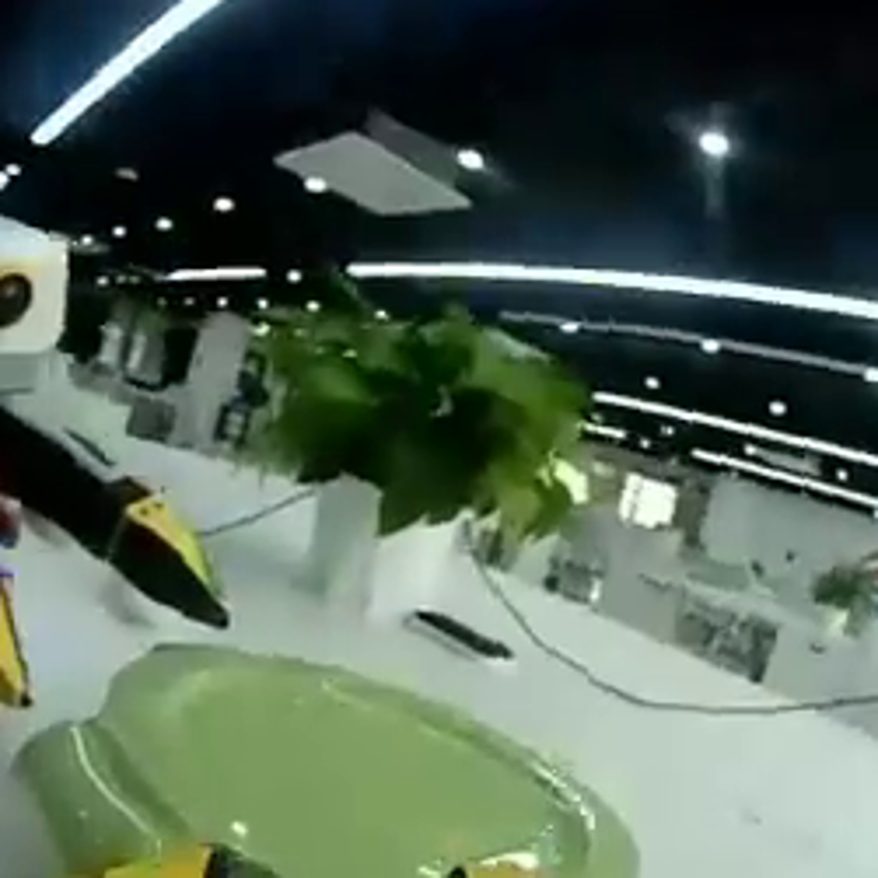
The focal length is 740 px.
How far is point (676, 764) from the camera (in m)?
0.546
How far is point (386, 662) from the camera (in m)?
0.607
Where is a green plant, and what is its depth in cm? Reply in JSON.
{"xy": [449, 414], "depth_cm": 66.3}
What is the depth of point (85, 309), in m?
5.387
